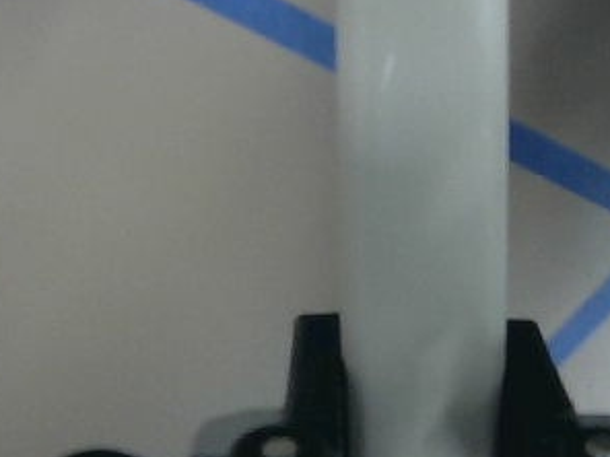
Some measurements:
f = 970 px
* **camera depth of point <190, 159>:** 23.0 centimeters.
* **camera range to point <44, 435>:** 28.1 centimeters.
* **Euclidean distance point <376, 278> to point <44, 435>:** 17.6 centimeters.
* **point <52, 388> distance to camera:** 27.0 centimeters.
